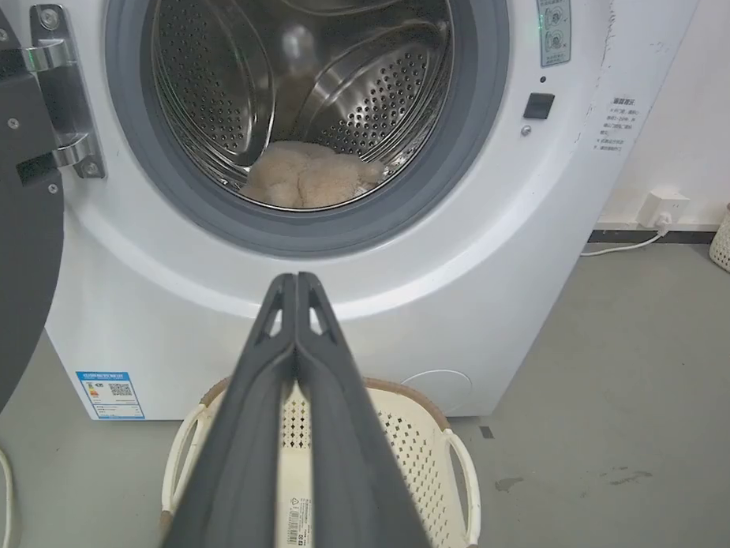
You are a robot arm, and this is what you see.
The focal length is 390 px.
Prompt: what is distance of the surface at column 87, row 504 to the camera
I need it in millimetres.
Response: The depth is 461 millimetres.

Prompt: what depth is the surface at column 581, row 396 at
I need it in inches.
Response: Close to 28.6 inches.

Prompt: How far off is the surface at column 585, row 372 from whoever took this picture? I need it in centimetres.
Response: 77.5 centimetres.

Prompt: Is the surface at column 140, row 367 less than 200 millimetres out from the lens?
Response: no

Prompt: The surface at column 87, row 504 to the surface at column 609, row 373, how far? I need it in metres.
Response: Roughly 0.883 metres.

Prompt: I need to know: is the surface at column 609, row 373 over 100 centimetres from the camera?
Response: no

